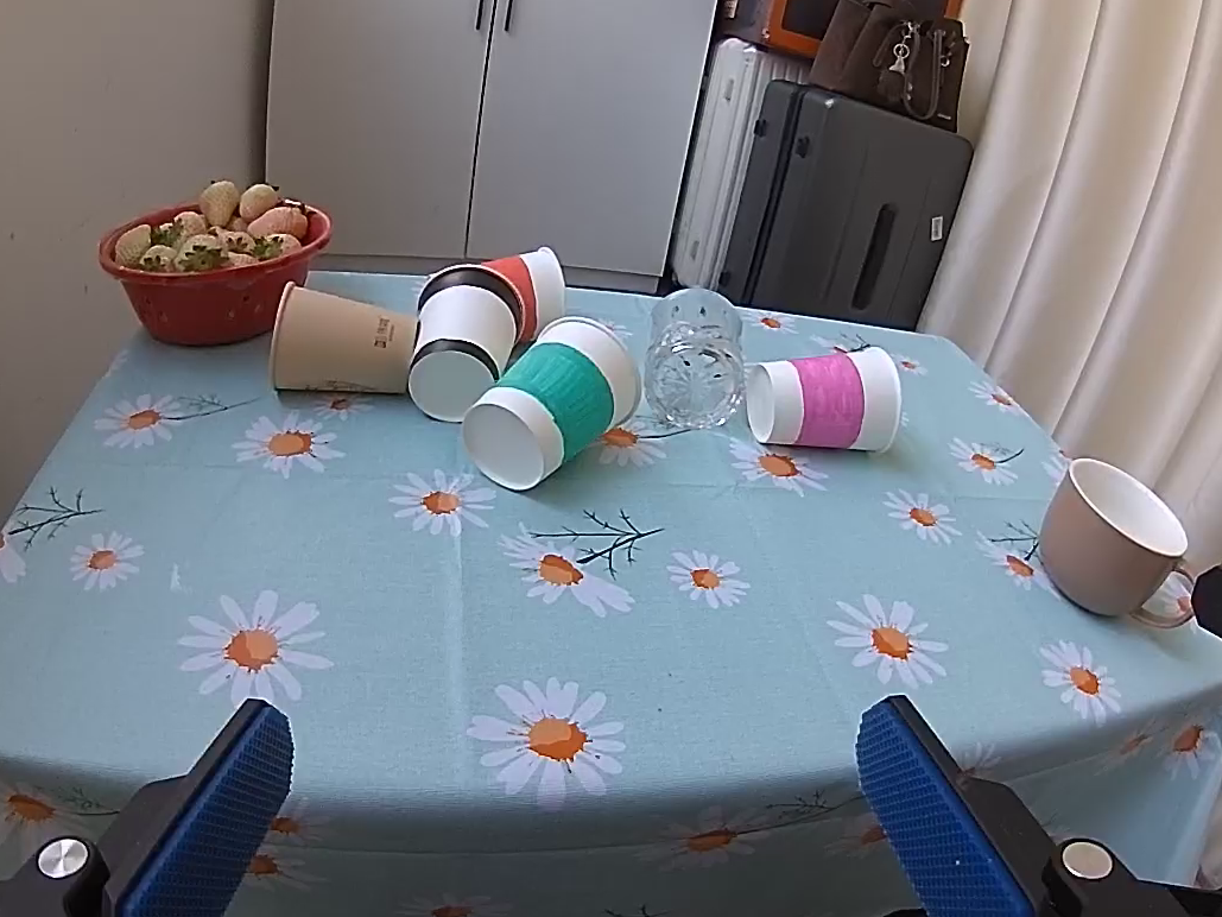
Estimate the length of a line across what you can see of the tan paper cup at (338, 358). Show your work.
True size ≈ 5.8 cm
Edges: (332, 391), (351, 300)
Size in the image = √((351 − 332)² + (391 − 300)²) = 93 px
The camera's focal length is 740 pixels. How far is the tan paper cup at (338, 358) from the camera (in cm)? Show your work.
Distance = focal length × true size ÷ size in the image = 740 × 5.8 ÷ 93 = 46.2 cm
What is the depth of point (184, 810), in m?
0.077
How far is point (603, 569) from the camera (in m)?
0.367
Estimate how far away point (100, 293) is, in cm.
86.5
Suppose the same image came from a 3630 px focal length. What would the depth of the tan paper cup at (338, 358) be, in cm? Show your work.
Distance = focal length × true size ÷ size in the image = 3630 × 5.8 ÷ 93 = 226.4 cm
